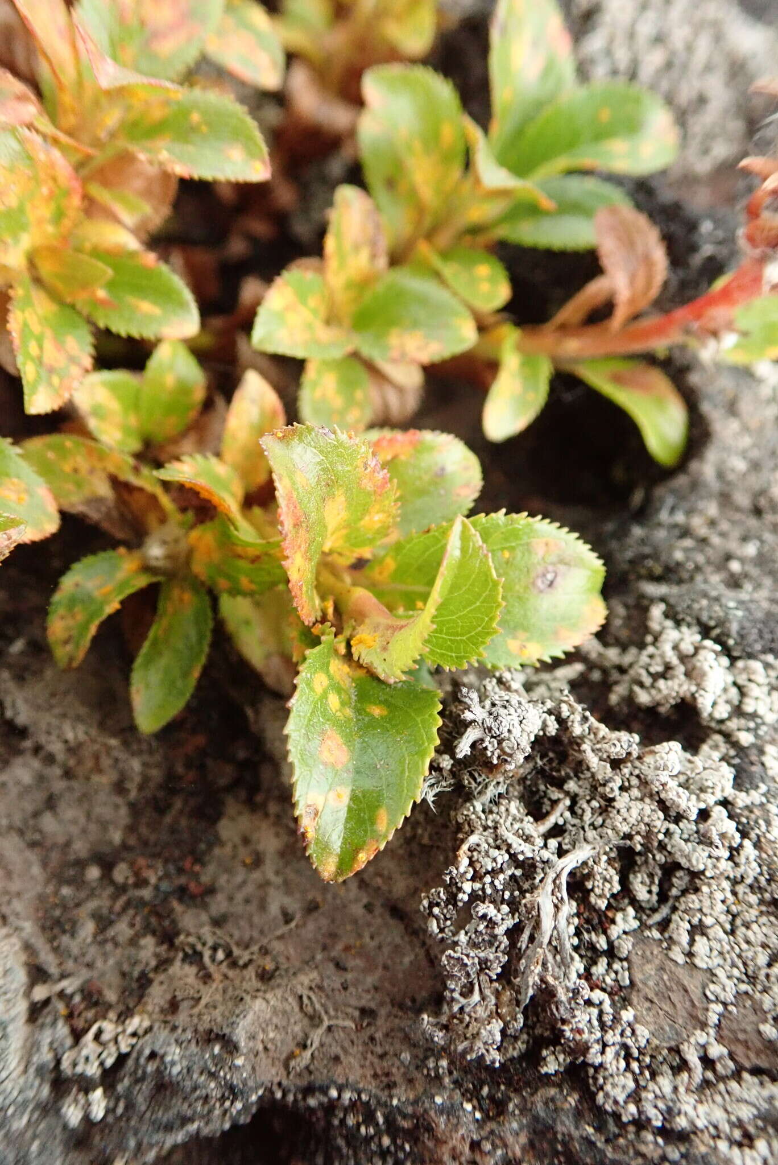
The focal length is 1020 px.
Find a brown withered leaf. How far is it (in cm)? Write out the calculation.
Position in the image: (630, 260)
Edges: (623, 206), (636, 314)
Size in pixels = √((636 - 623)² + (314 - 206)²) = 109 px
Actual size ≈ 1.2 cm
Depth = focal length · actual size / size in pixels = 1020 · 1.2 / 109 = 11.2 cm
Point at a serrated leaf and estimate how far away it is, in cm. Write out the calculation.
Position in the image: (354, 759)
Edges: (345, 878), (361, 670)
Size in pixels = √((361 - 345)² + (878 - 670)²) = 209 px
Actual size ≈ 1.7 cm
Depth = focal length · actual size / size in pixels = 1020 · 1.7 / 209 = 8.3 cm
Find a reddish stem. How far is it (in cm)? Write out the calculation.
Position in the image: (654, 329)
Edges: (522, 350), (762, 292)
Size in pixels = √((762 - 522)² + (350 - 292)²) = 247 px
Actual size ≈ 2.8 cm
Depth = focal length · actual size / size in pixels = 1020 · 2.8 / 247 = 11.6 cm
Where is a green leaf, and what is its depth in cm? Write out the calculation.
Position in the image: (525, 575)
Edges: (369, 564), (602, 601)
Size in pixels = √((602 - 369)² + (601 - 564)²) = 236 px
Actual size ≈ 2.1 cm
Depth = focal length · actual size / size in pixels = 1020 · 2.1 / 236 = 9.1 cm
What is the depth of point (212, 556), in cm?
9.6
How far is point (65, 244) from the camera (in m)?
0.096
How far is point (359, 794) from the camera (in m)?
0.082
